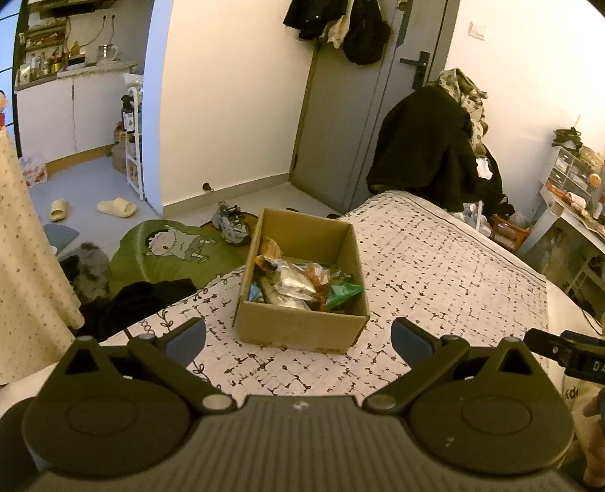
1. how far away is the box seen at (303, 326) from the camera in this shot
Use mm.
The camera is separated from the box seen at (303, 326) by 315 millimeters.
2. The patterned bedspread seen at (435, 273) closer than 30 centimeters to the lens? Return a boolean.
False
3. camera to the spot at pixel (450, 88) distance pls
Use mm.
The z-distance from the camera to the spot at pixel (450, 88) is 746 millimeters.
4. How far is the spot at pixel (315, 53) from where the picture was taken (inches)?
The depth of the spot at pixel (315, 53) is 52.1 inches.
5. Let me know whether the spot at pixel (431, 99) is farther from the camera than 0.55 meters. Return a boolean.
True
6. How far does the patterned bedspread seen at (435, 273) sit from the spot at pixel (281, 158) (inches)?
From the spot at pixel (281, 158) to the patterned bedspread seen at (435, 273) it is 52.6 inches.
